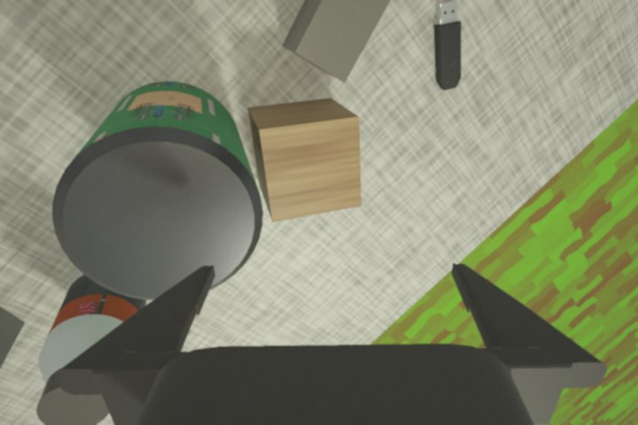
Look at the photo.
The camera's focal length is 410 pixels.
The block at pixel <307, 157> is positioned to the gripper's left.
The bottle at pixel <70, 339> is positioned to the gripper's left.
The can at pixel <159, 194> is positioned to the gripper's left.
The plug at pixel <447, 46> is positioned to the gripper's right.
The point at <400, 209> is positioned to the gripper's right.
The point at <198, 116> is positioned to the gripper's left.
